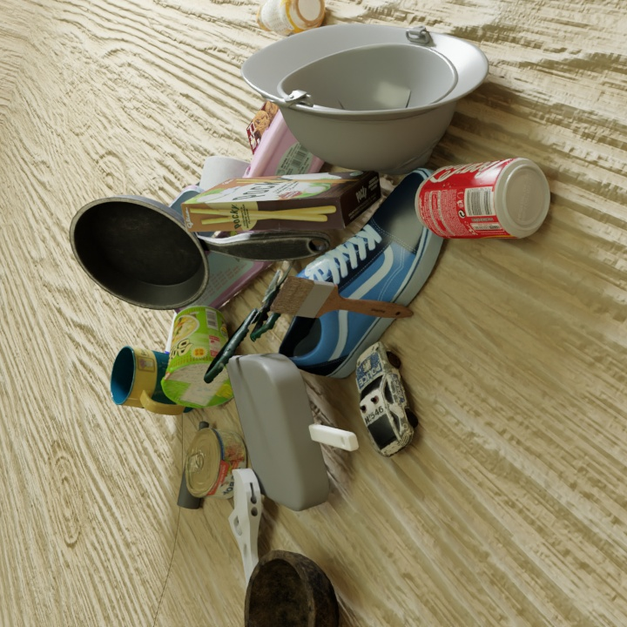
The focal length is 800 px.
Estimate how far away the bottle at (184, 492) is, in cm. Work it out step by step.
Edge pixels: (203, 421), (188, 509)
Physical size ~ 11.7 cm
Size in pixels = sqrt((203 - 188)**2 + (509 - 421)**2) = 89 px
Depth = focal length * physical size / size in pixels = 800 * 11.7 / 89 = 105.2 cm
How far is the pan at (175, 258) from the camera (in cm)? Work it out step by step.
Edge pixels: (84, 205), (323, 253)
Physical size ~ 29.8 cm
Size in pixels = sqrt((323 - 84)**2 + (253 - 205)**2) = 244 px
Depth = focal length * physical size / size in pixels = 800 * 29.8 / 244 = 97.7 cm
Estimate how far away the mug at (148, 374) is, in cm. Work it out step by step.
Edge pixels: (120, 350), (185, 411)
Physical size ~ 12.3 cm
Size in pixels = sqrt((185 - 120)**2 + (411 - 350)**2) = 89 px
Depth = focal length * physical size / size in pixels = 800 * 12.3 / 89 = 110.6 cm
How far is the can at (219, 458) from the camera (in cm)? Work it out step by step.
Edge pixels: (211, 426), (211, 497)
Physical size ~ 8.8 cm
Size in pixels = 497 - 426 = 71 px
Depth = focal length * physical size / size in pixels = 800 * 8.8 / 71 = 99.2 cm
